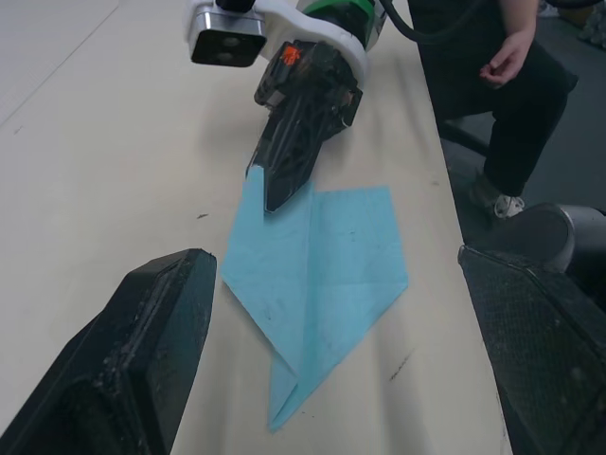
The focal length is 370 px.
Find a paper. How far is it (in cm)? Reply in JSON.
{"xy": [314, 269], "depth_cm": 21.2}
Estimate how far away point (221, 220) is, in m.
0.248
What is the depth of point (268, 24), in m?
0.220
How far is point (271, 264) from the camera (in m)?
0.211
